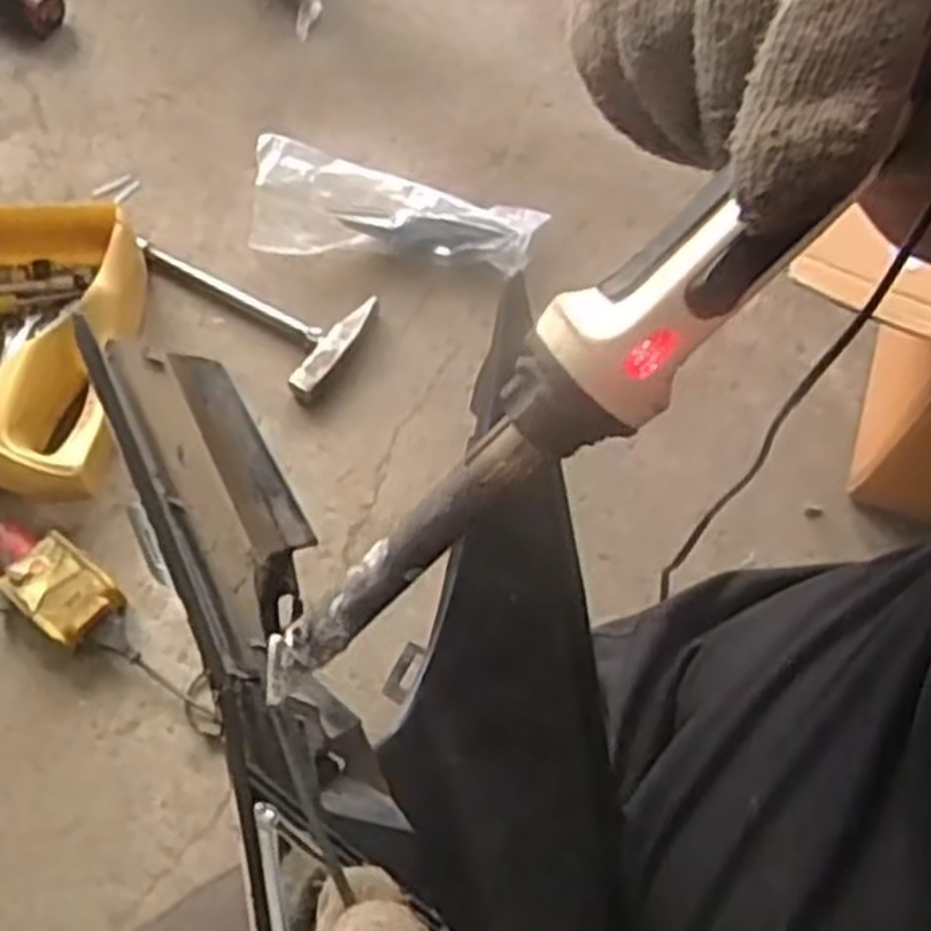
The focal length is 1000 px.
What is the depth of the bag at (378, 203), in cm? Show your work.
Endpoints: (254, 188), (525, 267)
Actual size ≈ 28.3 cm
Apparent size = √((525 − 254)² + (267 − 188)²) = 282 px
Distance from the camera = focal length × actual size ÷ apparent size = 1000 × 28.3 ÷ 282 = 100.4 cm
